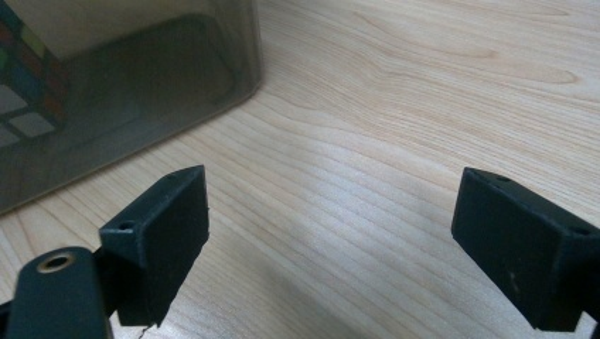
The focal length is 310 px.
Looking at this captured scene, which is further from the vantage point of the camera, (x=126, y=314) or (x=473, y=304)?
(x=473, y=304)

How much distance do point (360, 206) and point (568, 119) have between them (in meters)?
0.115

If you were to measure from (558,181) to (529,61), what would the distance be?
84 millimetres

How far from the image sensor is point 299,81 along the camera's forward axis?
18.6 centimetres

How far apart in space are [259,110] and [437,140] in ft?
0.315

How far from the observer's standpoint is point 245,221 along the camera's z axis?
0.449 feet

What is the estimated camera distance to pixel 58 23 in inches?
4.25

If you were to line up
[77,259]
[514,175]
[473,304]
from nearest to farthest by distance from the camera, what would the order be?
1. [77,259]
2. [473,304]
3. [514,175]

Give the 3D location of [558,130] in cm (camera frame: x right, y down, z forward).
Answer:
(12.6, -1.9, 14.8)

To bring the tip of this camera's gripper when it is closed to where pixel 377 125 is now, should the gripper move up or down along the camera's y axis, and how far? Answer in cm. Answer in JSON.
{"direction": "up", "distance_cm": 3.0}

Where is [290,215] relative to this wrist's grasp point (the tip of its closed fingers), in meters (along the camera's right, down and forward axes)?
(-0.013, 0.014, 0.024)

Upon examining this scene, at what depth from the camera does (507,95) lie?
0.539 feet

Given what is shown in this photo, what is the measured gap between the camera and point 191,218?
8.1 centimetres

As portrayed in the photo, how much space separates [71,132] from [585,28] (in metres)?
0.291

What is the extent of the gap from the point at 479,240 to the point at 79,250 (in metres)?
0.094

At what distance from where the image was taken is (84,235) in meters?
0.140

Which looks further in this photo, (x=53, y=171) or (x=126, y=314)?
(x=53, y=171)

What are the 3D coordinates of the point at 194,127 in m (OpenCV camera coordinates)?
(-0.059, -0.023, 0.172)

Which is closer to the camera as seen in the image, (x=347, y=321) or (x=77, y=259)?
(x=77, y=259)

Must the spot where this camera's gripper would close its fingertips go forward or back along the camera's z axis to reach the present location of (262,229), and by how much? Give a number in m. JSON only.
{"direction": "forward", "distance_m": 0.021}

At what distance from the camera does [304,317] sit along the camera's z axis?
0.369 ft

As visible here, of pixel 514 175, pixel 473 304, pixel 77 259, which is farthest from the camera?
pixel 514 175

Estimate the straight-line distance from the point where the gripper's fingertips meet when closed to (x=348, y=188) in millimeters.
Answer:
32

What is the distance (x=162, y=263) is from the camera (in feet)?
0.221

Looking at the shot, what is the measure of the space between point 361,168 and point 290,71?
3.30 inches

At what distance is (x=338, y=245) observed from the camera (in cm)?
12.7

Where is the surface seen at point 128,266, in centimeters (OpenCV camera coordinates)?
(-3.5, 2.0, 6.2)
